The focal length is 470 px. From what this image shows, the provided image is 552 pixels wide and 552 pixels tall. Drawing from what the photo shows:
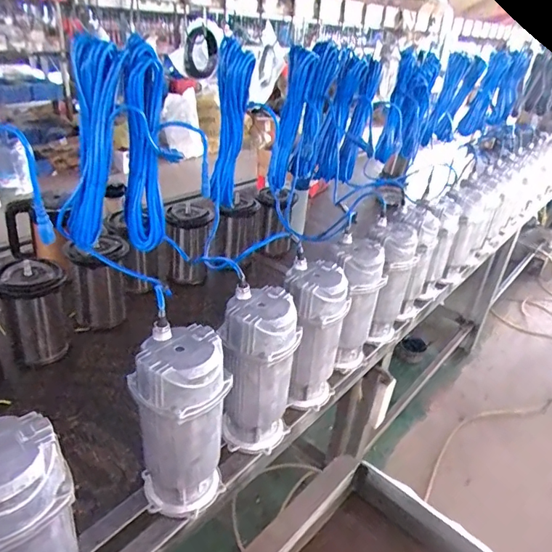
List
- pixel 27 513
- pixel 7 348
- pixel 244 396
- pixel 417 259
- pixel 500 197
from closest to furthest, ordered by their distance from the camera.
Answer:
pixel 27 513
pixel 244 396
pixel 7 348
pixel 417 259
pixel 500 197

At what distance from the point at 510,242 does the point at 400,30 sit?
125.7 cm

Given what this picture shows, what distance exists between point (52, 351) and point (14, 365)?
0.082 meters

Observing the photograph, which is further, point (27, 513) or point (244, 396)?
point (244, 396)

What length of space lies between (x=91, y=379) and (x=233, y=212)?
24.69 inches

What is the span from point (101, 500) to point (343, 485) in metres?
0.427

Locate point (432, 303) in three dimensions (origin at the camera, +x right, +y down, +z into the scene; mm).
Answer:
(487, 85, 1454)

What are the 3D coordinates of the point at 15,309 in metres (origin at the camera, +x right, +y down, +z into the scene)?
(-0.546, 0.071, 0.981)

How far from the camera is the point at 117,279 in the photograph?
120.3 centimetres

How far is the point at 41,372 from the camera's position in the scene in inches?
41.44

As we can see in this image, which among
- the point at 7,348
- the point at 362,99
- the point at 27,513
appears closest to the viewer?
the point at 27,513

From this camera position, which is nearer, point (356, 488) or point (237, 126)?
point (356, 488)

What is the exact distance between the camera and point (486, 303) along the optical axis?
256.3 cm

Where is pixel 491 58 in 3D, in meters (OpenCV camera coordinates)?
(1.003, -1.013, 2.177)

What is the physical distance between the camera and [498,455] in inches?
80.14

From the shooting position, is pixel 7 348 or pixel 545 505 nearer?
pixel 7 348

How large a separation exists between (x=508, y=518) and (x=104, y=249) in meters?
1.734

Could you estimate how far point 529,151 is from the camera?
83.13 inches

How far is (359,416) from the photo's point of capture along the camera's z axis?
56.45 inches

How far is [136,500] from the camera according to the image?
78.6 centimetres

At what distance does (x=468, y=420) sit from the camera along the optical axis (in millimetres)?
2185

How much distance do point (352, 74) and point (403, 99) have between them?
347mm

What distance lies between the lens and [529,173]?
193.2 centimetres
